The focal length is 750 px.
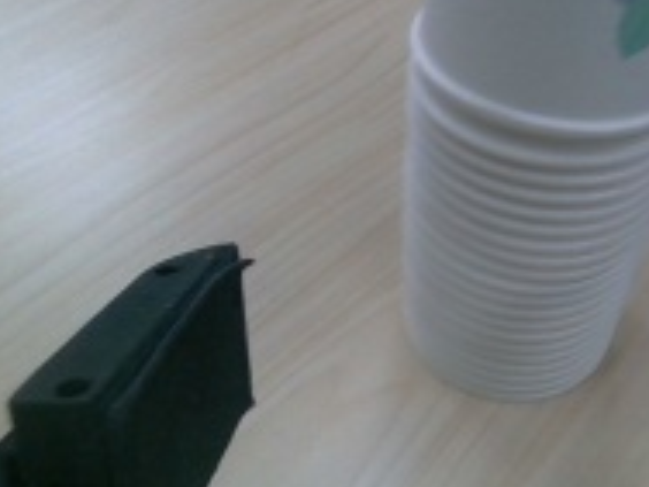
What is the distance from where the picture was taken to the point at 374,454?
0.225 metres

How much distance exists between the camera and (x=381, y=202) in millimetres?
298

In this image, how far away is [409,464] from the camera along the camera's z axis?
0.727 feet

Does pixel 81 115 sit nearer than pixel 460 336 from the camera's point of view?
No

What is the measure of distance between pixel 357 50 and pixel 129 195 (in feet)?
0.441

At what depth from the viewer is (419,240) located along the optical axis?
21.1 cm

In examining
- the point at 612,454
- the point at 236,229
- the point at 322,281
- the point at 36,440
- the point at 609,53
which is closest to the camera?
the point at 36,440

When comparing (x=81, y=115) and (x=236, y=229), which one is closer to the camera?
(x=236, y=229)

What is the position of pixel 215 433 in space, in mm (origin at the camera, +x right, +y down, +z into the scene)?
(-12, 22, 90)

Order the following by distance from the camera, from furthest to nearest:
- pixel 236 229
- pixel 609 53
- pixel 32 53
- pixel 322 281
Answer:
pixel 32 53, pixel 236 229, pixel 322 281, pixel 609 53

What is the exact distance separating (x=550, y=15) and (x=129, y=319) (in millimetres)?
102

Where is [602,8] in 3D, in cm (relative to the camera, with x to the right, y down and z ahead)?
(5.4, -4.6, 13.8)

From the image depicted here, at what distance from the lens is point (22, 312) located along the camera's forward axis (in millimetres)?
270

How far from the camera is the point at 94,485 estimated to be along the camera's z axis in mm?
69

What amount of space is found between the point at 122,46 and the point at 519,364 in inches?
10.14

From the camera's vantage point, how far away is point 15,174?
1.044 feet

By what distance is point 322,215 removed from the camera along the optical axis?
0.293m

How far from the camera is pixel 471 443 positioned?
224 millimetres

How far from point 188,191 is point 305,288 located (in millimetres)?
70

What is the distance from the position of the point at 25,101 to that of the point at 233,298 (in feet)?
0.950

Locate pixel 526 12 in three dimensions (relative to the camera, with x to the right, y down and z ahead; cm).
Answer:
(4.0, -4.6, 14.3)

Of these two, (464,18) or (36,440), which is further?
(464,18)

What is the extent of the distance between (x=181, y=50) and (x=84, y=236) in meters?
0.124
